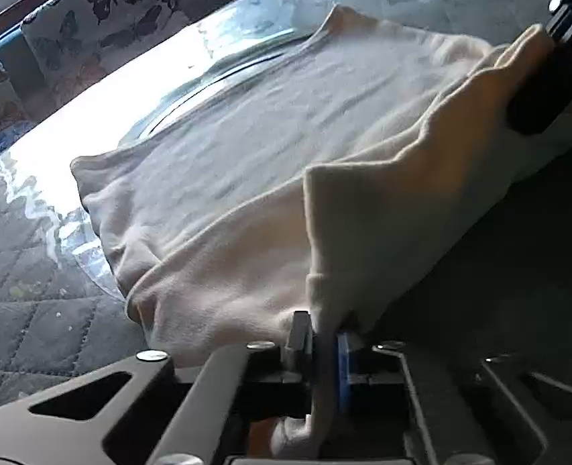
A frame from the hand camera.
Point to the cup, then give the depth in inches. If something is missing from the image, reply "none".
none

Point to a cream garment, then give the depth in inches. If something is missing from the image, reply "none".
(322,134), 12 inches

